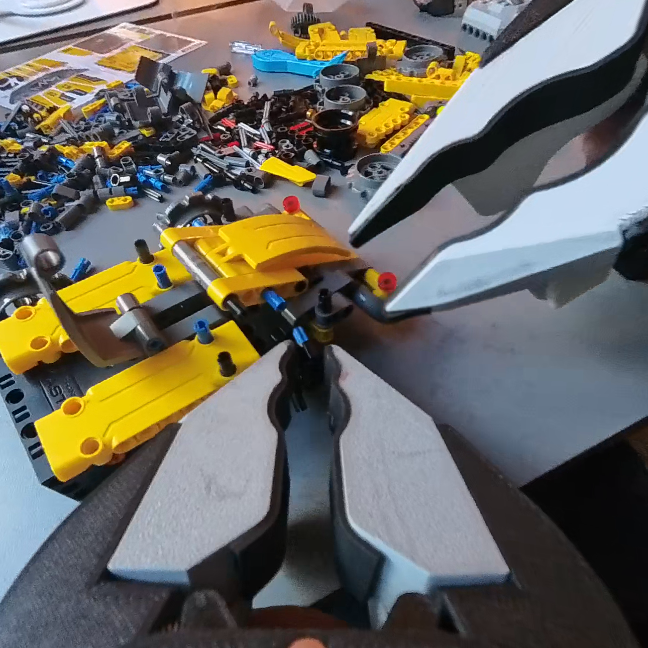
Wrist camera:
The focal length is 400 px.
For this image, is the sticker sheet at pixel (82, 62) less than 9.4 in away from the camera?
no
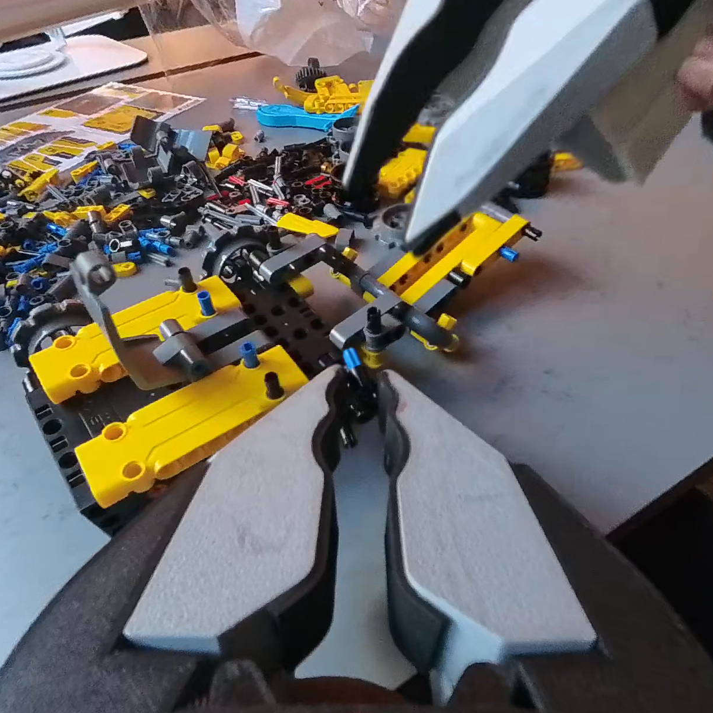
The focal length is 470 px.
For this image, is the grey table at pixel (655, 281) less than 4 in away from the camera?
no
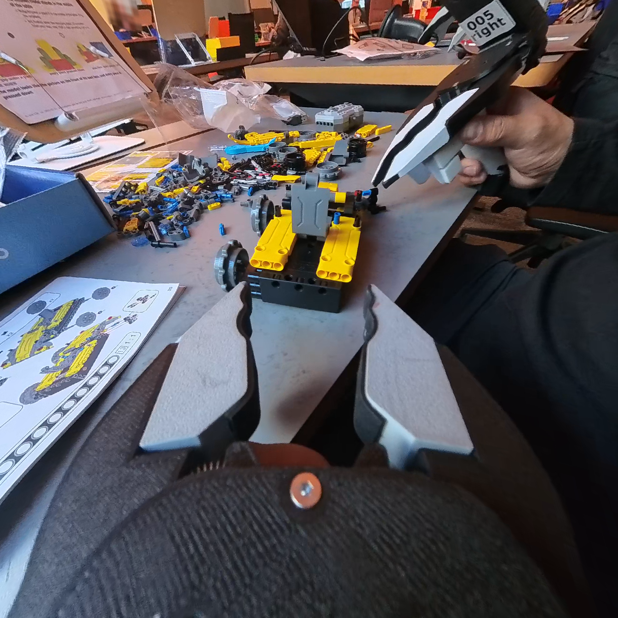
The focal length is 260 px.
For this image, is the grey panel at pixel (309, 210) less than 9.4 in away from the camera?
yes
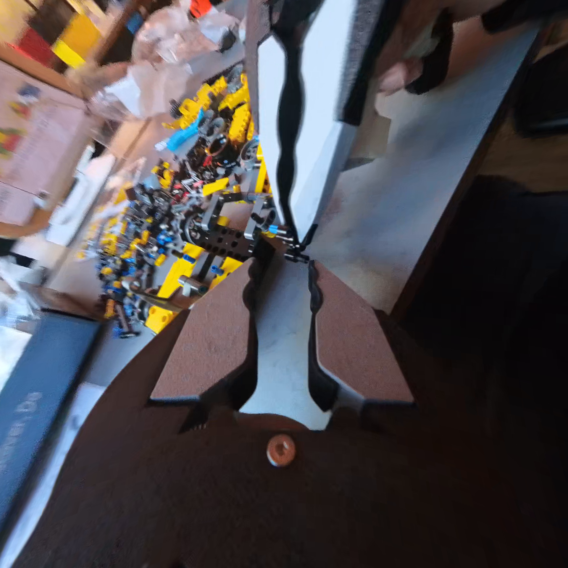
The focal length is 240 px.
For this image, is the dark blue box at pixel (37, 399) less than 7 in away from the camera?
no
